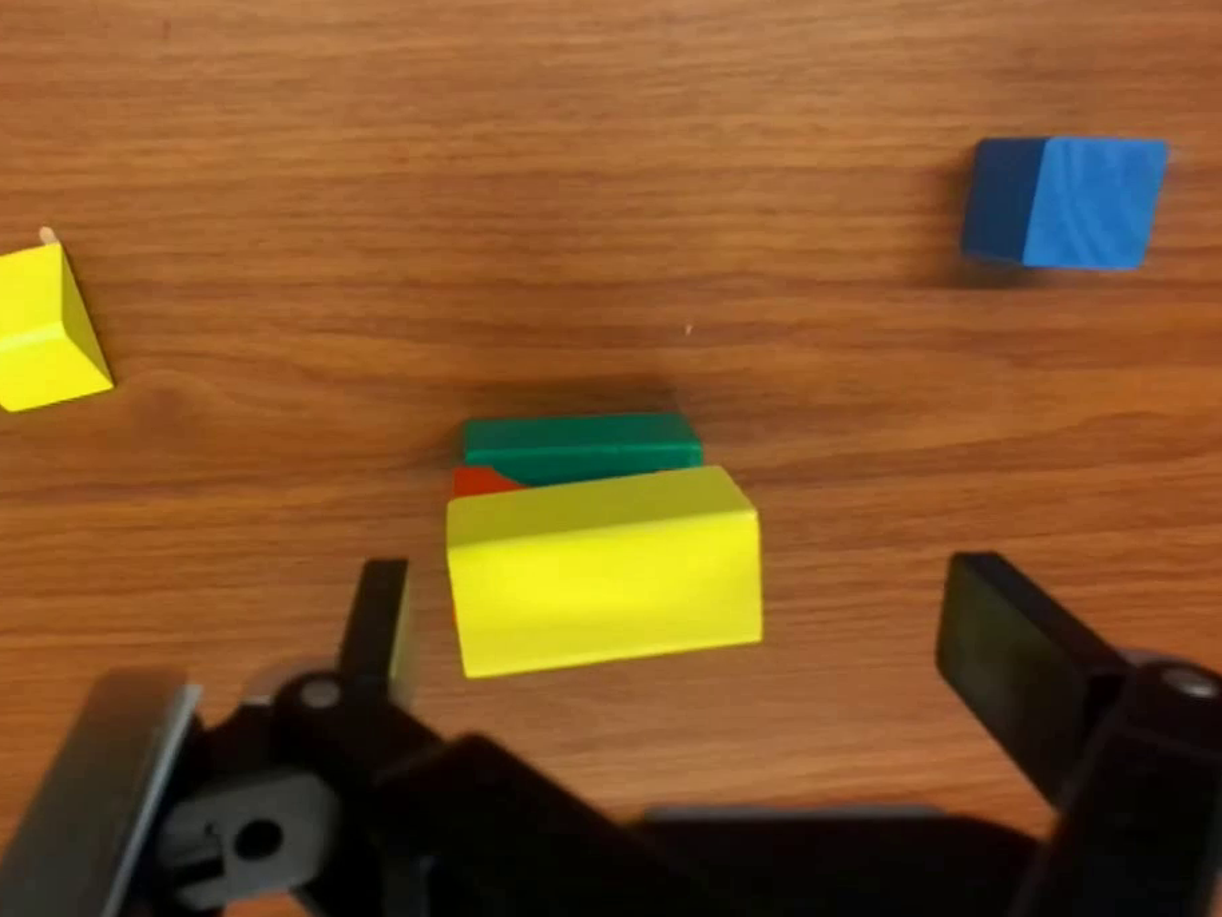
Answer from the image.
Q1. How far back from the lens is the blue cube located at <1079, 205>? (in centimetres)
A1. 22.7 centimetres or so.

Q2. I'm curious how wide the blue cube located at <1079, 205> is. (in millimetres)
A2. Roughly 30 millimetres.

